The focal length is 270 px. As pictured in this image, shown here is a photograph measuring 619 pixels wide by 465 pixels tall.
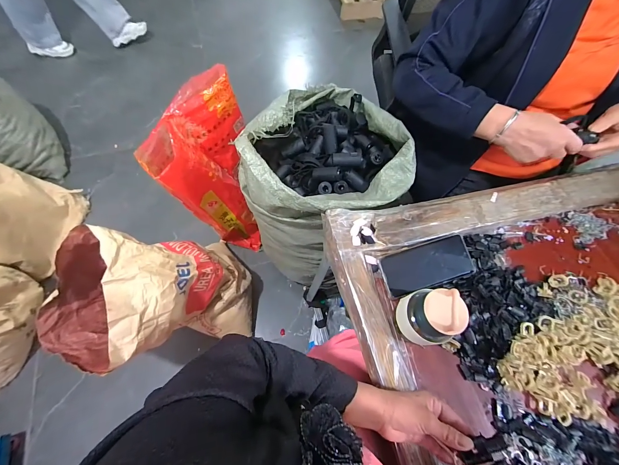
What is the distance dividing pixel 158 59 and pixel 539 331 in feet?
7.444

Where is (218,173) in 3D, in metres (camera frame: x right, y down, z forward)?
(-0.267, -0.173, 0.791)

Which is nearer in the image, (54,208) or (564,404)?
(564,404)

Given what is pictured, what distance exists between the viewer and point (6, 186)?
3.344ft

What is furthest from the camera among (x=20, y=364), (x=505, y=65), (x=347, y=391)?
(x=20, y=364)

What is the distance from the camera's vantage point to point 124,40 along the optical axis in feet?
5.512

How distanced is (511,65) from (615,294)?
1.467ft

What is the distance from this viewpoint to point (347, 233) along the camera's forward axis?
499mm

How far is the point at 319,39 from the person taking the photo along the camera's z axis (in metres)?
1.926

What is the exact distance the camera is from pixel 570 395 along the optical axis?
0.408 m

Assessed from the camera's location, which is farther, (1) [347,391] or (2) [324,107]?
(2) [324,107]

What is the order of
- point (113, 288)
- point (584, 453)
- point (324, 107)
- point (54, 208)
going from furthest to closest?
point (54, 208)
point (324, 107)
point (113, 288)
point (584, 453)

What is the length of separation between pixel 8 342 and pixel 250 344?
3.596ft

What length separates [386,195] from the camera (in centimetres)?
56.7

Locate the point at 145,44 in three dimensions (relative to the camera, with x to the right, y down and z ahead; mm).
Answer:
(-1064, -1218, 1753)

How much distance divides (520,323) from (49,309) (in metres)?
1.034

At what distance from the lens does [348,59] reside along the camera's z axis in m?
1.869

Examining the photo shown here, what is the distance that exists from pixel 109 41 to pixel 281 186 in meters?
2.034

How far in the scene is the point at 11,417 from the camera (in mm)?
928

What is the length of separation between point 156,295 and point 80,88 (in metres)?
2.024

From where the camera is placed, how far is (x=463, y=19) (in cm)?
49.2

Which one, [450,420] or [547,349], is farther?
[547,349]

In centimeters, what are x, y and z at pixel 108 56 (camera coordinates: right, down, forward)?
(-131.3, -114.3, 176.1)
